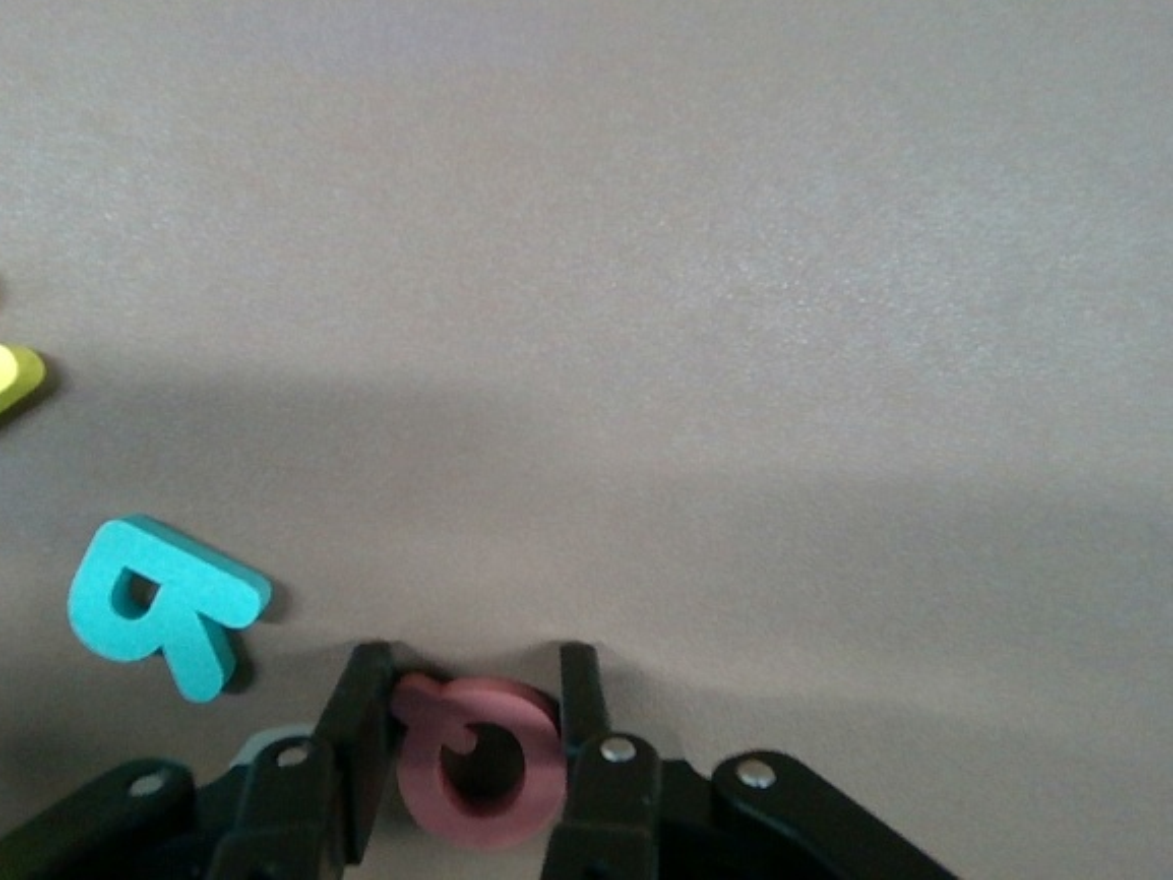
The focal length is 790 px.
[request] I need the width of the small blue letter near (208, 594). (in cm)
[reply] I'd put it at 3.0cm.
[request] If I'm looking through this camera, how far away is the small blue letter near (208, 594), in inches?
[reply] The depth is 5.8in.
